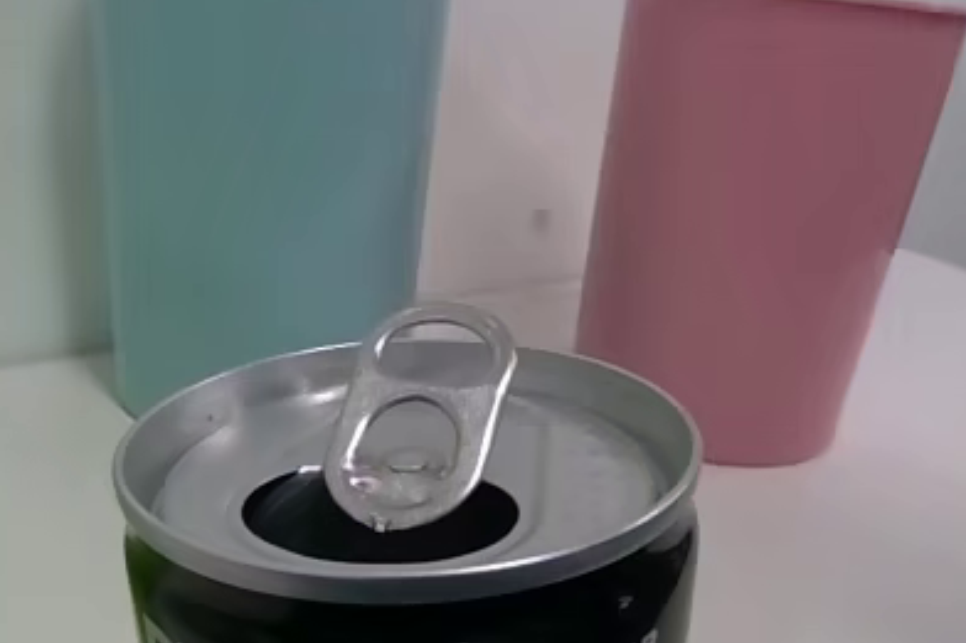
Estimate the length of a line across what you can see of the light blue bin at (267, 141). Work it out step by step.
Real size ≈ 14.1 cm
Edge pixels: (107, 161), (423, 193)
Size in pixels = √((423 - 107)² + (193 - 161)²) = 318 px
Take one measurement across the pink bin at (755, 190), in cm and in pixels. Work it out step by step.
Real size ≈ 14.7 cm
Edge pixels: (596, 200), (896, 244)
Size in pixels = √((896 - 596)² + (244 - 200)²) = 303 px
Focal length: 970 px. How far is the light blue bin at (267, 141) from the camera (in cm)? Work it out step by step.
Depth = focal length · real size / size in pixels = 970 · 14.1 / 318 = 43.0 cm
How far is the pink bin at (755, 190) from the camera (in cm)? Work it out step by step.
Depth = focal length · real size / size in pixels = 970 · 14.7 / 303 = 47.1 cm
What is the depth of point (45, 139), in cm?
48.6
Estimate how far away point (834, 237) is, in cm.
44.7
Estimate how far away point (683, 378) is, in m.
0.484
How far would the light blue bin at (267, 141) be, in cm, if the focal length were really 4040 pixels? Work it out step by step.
Depth = focal length · real size / size in pixels = 4040 · 14.1 / 318 = 179.1 cm
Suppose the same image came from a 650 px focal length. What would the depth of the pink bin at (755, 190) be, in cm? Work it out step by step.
Depth = focal length · real size / size in pixels = 650 · 14.7 / 303 = 31.5 cm
